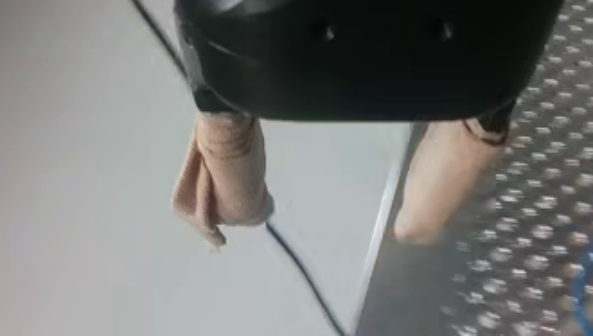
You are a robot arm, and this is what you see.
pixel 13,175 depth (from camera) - 16.1 inches
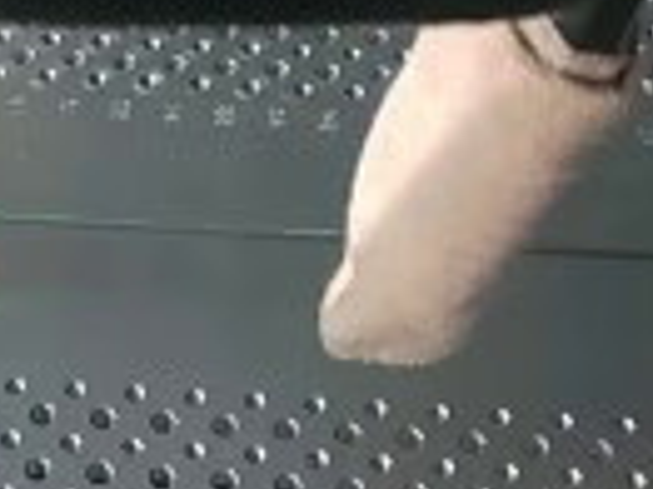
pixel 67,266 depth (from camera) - 20.8 inches
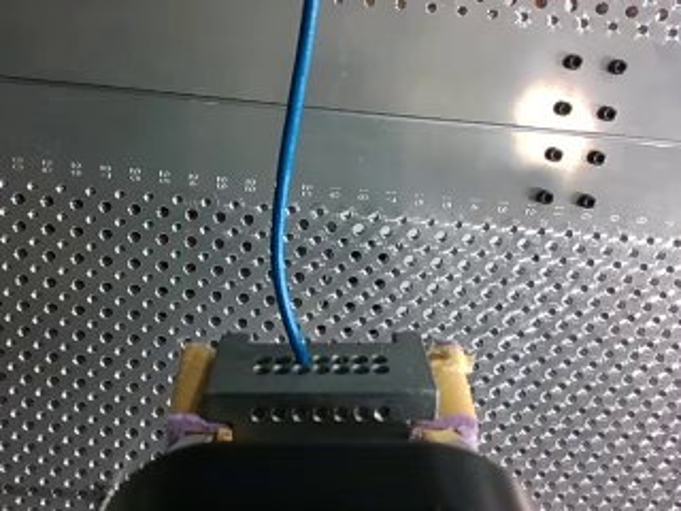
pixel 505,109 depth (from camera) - 17.4 inches
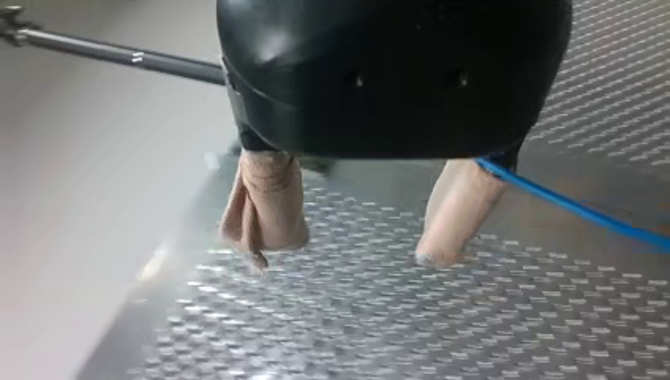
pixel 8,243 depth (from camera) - 20.8 inches
